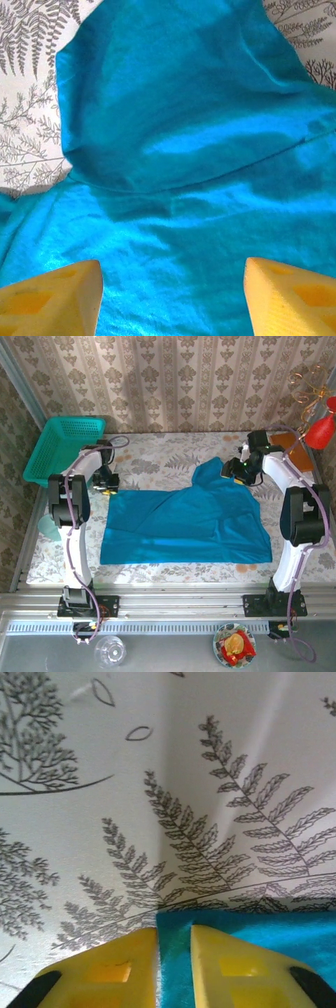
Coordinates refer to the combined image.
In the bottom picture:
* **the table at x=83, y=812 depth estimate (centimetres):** 8
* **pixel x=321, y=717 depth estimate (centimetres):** 7
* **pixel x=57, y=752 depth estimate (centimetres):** 7
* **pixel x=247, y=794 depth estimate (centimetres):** 7
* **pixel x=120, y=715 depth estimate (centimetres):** 7
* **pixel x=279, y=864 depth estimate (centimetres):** 8
